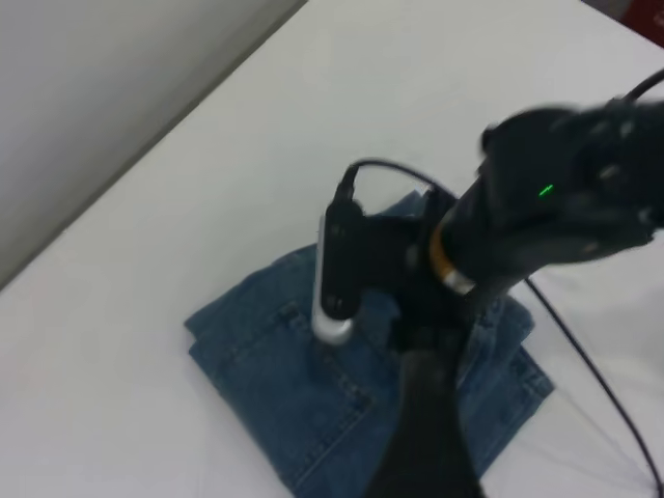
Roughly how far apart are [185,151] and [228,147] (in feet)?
0.152

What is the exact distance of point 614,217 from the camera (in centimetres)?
28.3

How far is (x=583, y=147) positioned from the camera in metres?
0.288

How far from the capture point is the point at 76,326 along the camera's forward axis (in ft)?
1.981

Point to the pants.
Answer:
(302, 394)

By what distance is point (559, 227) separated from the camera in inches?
11.62

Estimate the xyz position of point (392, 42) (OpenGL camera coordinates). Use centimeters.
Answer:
(6.4, 25.5, -75.6)

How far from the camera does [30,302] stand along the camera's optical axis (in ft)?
2.004

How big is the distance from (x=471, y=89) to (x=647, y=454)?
42.2 centimetres

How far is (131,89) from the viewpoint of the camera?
686 mm

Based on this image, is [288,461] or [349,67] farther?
[349,67]

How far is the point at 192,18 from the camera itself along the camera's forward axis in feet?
2.323

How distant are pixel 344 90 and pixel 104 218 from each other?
0.976 feet

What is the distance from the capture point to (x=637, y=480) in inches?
22.55

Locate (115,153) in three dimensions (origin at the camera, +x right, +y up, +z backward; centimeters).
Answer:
(-25.2, 11.7, -72.2)

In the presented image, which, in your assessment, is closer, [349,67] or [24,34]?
[24,34]

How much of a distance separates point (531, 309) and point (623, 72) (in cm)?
33.0
